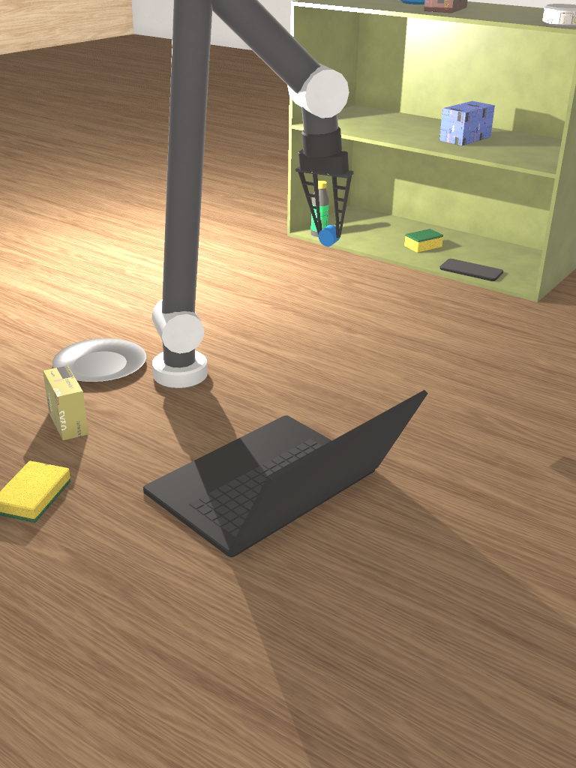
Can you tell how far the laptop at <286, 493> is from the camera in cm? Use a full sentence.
The distance from the camera to the laptop at <286, 493> is 117 centimeters.
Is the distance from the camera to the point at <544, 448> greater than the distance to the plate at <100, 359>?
No.
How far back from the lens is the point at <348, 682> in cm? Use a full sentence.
From where the picture was taken, the point at <348, 682> is about 104 centimeters away.
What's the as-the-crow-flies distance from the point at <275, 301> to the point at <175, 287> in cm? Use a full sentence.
Taking depth into account, the point at <275, 301> and the point at <175, 287> are 47 centimeters apart.
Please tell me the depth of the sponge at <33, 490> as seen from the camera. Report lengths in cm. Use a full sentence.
The camera sees the sponge at <33, 490> at a depth of 131 centimeters.
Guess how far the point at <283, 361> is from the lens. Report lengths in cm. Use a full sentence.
Measured from the camera, the point at <283, 361> is 174 centimeters away.
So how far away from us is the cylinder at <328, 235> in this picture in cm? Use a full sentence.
The estimated depth of the cylinder at <328, 235> from the camera is 164 centimeters.
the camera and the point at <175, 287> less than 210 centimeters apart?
Yes.
